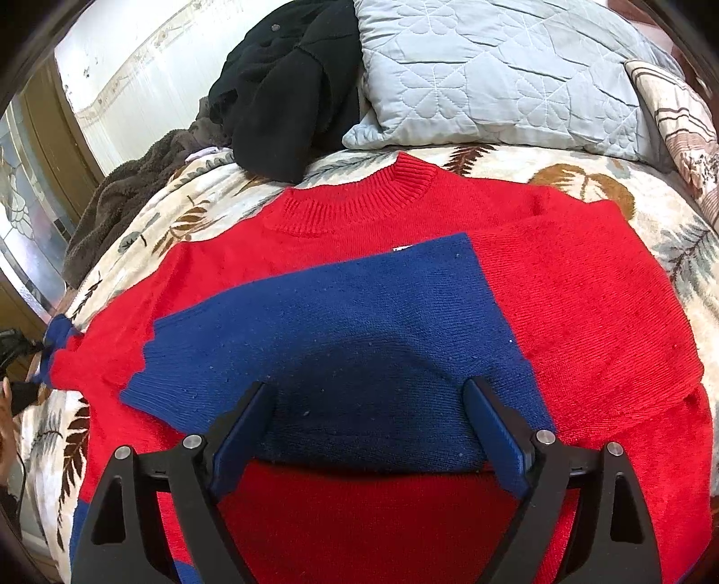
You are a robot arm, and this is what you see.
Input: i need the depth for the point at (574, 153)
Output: About 22.7 centimeters.
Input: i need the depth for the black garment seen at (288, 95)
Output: About 25.3 centimeters.
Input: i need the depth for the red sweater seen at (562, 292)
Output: About 11.3 centimeters.
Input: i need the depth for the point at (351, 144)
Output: About 32.1 centimeters.
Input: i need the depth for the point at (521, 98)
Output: About 20.8 centimeters.
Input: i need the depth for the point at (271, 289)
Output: About 15.8 centimeters.
